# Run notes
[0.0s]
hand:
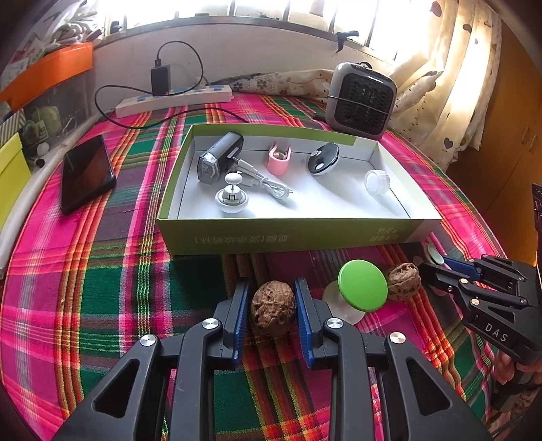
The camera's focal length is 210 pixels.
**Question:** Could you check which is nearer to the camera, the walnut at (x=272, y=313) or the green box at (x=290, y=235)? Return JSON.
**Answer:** {"estimate": "walnut"}

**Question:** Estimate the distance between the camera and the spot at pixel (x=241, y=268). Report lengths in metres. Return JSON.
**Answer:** {"estimate_m": 0.138}

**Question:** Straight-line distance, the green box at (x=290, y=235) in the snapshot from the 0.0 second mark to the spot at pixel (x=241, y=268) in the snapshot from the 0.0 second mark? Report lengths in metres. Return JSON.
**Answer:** {"estimate_m": 0.040}

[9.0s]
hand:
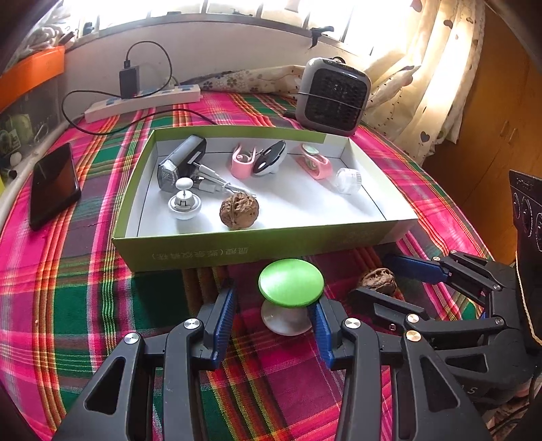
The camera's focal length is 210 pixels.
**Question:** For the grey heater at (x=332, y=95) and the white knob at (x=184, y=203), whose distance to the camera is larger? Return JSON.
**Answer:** {"estimate": "grey heater"}

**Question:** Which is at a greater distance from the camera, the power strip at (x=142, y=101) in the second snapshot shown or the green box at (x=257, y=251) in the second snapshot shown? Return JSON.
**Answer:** {"estimate": "power strip"}

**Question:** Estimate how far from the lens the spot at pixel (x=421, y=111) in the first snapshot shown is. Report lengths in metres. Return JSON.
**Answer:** {"estimate_m": 0.542}

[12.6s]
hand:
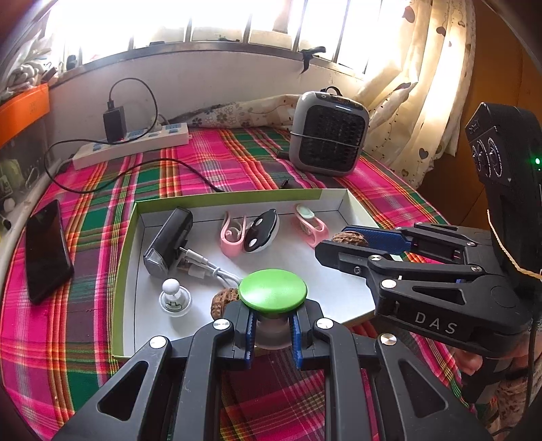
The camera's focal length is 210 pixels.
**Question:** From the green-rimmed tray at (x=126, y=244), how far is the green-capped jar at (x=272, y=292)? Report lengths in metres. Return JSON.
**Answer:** {"estimate_m": 0.128}

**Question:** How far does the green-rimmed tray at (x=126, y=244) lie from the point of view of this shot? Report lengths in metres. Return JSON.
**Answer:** {"estimate_m": 0.140}

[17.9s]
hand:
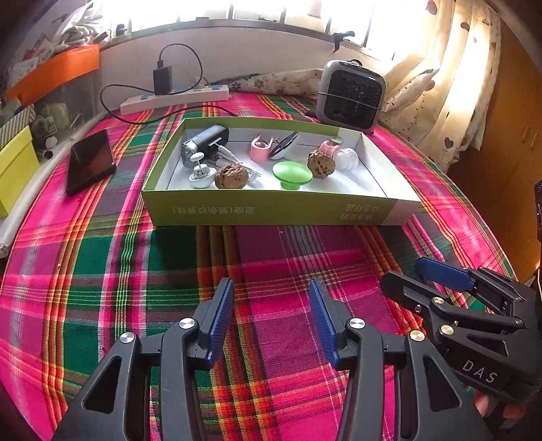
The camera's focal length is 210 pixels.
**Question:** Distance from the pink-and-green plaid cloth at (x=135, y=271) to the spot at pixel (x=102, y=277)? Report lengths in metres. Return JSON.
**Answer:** {"estimate_m": 0.031}

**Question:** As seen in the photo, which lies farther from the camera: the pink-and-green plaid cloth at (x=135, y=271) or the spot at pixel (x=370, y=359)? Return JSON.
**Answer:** {"estimate": "pink-and-green plaid cloth at (x=135, y=271)"}

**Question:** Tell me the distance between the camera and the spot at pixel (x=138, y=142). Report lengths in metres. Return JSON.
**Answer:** {"estimate_m": 0.238}

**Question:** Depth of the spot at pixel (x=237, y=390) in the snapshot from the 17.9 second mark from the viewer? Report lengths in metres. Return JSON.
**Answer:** {"estimate_m": 0.087}

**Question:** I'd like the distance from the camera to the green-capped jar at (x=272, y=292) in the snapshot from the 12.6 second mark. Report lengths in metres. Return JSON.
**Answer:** {"estimate_m": 0.094}

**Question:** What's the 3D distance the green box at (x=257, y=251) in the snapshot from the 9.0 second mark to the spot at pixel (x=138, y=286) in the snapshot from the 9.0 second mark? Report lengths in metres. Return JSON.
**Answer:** {"estimate_m": 0.083}

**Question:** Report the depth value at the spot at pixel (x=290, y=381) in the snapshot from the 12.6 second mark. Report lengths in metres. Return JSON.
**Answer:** {"estimate_m": 0.120}

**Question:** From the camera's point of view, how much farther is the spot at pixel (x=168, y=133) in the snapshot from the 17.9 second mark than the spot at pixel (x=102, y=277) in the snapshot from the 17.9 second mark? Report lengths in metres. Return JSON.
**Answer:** {"estimate_m": 0.143}

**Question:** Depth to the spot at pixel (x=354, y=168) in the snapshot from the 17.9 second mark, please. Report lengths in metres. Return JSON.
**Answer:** {"estimate_m": 0.244}

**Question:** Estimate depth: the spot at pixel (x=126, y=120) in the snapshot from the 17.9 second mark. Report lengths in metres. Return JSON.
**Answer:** {"estimate_m": 0.298}

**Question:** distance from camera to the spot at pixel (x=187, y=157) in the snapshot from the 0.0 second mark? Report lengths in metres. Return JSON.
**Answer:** {"estimate_m": 0.187}

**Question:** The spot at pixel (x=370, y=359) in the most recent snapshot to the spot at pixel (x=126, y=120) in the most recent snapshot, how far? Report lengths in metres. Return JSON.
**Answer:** {"estimate_m": 0.480}

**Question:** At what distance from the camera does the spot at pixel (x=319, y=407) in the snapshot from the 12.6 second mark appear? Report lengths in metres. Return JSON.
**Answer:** {"estimate_m": 0.106}

